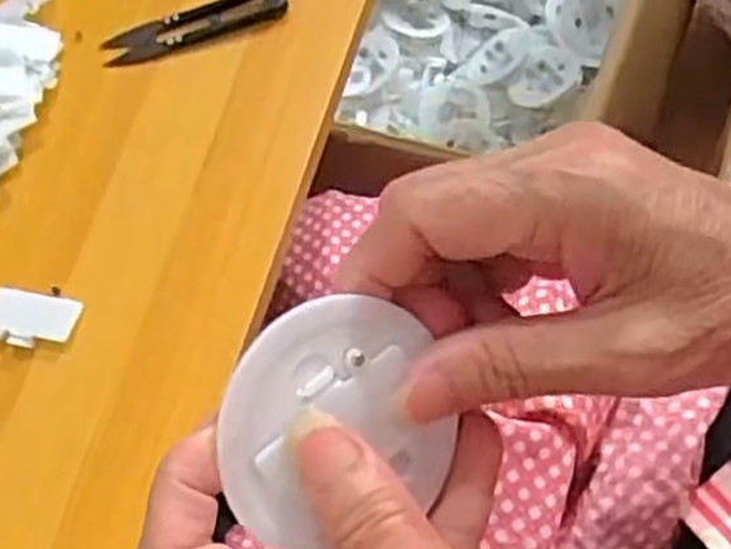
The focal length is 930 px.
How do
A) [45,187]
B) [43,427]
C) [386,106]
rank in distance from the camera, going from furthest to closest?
[386,106] > [45,187] > [43,427]

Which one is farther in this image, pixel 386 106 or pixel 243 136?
pixel 386 106

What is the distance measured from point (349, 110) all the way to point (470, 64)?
133 mm

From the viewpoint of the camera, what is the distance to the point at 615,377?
222 mm

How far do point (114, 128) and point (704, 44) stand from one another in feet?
2.129

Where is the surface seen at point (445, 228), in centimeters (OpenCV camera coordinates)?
(1.9, -1.1, 22.4)

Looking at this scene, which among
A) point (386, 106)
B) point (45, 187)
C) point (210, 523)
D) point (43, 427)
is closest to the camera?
point (210, 523)

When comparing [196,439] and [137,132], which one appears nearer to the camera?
[196,439]

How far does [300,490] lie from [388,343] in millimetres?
43

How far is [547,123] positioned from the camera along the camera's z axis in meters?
0.884

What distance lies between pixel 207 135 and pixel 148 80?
51 millimetres

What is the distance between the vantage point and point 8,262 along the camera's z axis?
46.6 centimetres

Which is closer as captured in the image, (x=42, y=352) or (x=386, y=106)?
(x=42, y=352)

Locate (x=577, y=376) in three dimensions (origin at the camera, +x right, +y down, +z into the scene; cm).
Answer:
(5.1, 2.5, 22.7)

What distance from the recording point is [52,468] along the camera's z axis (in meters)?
0.424

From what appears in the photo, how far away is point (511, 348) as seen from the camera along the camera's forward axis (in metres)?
0.229

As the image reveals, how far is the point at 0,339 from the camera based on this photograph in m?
0.448

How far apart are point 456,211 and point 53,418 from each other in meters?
0.281

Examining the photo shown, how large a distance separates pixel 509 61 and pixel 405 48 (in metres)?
0.100

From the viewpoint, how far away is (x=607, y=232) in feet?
0.706

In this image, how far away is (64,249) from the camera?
0.465m

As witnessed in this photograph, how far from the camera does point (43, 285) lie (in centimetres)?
46.0

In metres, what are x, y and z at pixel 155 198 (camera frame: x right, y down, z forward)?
(-0.106, -0.038, 0.473)
